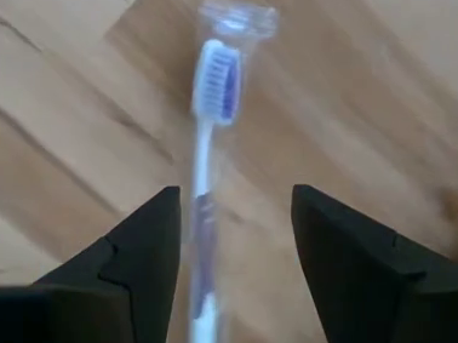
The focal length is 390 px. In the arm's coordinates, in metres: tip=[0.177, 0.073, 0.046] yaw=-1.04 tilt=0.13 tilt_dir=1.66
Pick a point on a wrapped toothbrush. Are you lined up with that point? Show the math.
Wrapped toothbrush: at (207, 144)
Where the gripper would land: (246, 128)
Offset right in the picture ≈ -0.018 m
Offset up in the picture ≈ -0.008 m
Picture right, in the arm's axes = (cos(yaw), sin(yaw)) = (cos(-1.04), sin(-1.04)) = (0.506, -0.862)
Picture up, in the arm's axes = (-sin(yaw), cos(yaw)) = (0.862, 0.506)
Move = offset right * picture right + offset up * picture up = -0.018 * (0.506, -0.862) + (-0.008) * (0.862, 0.506) = (-0.016, 0.011) m
New position = tip + move = (0.177, 0.073) + (-0.016, 0.011) = (0.161, 0.084) m
Length of the move = sqrt((-0.016)^2 + 0.011^2) = 0.019 m
Lined up (within 0.02 m)? 0.019 < 0.02, so yes
